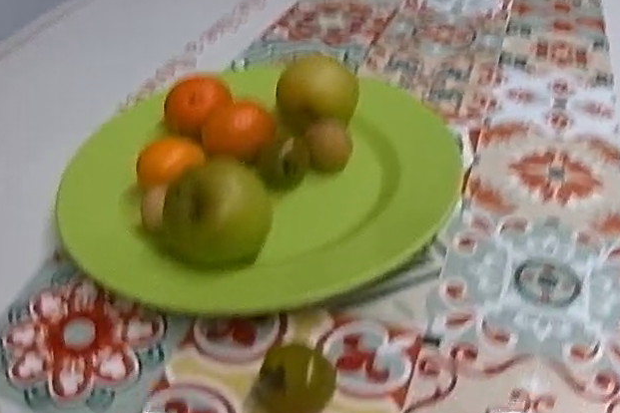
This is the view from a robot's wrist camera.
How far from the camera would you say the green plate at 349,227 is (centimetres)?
The green plate at 349,227 sits about 30.4 centimetres away.

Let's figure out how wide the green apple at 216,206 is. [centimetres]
4.9 centimetres or so.

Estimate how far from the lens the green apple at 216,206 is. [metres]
0.259 metres or so.

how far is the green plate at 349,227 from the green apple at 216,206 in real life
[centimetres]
approx 7.4 centimetres

